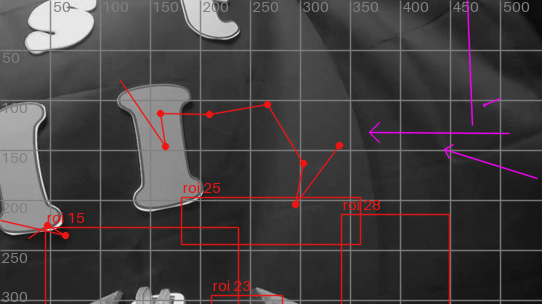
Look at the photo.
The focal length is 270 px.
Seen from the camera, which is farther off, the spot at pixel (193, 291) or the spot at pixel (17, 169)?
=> the spot at pixel (193, 291)
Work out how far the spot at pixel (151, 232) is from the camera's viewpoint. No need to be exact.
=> 492 mm
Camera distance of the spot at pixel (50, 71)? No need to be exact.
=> 408 mm
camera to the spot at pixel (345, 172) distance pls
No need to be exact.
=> 605 mm
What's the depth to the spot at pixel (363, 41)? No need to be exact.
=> 664 mm
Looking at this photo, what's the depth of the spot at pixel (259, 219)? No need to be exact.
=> 635 mm
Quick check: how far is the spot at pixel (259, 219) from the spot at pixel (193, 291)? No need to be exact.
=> 263 mm
